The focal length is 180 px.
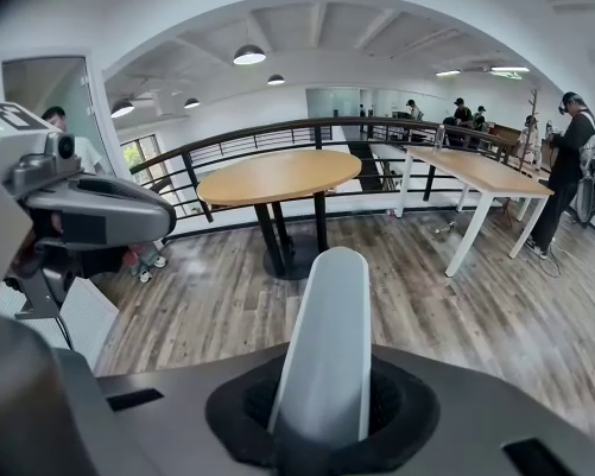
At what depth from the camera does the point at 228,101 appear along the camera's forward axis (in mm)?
5602

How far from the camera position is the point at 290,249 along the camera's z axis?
1.545m

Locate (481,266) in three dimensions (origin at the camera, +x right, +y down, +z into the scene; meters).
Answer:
(1.524, 0.218, 1.019)

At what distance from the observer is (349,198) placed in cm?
199.2

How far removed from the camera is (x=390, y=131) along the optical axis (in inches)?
181.89

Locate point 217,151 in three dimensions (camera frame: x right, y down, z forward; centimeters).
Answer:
(-320.8, -342.2, 669.8)

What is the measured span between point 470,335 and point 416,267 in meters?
0.625

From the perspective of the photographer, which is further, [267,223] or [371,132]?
[371,132]

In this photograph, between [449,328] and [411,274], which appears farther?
[411,274]

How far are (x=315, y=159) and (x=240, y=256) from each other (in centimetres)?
105.7

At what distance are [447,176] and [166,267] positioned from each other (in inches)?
129.04

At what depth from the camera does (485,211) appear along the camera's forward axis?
69.2 centimetres

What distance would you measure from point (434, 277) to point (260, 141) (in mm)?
7293

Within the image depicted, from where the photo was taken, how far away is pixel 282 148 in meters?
1.644

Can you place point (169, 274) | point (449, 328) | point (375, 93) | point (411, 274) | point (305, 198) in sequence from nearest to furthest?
point (449, 328)
point (411, 274)
point (169, 274)
point (305, 198)
point (375, 93)

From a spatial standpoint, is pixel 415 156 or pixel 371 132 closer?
pixel 415 156

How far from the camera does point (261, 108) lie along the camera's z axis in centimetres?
578.4

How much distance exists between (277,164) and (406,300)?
1.213m

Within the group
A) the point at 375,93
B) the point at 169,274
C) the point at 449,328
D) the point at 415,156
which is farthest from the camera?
the point at 375,93

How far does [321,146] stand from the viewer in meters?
1.581

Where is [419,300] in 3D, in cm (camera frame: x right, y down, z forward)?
(79.0, 41.0, 95.7)

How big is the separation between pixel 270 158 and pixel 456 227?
6.390 ft

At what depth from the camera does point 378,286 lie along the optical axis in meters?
1.121
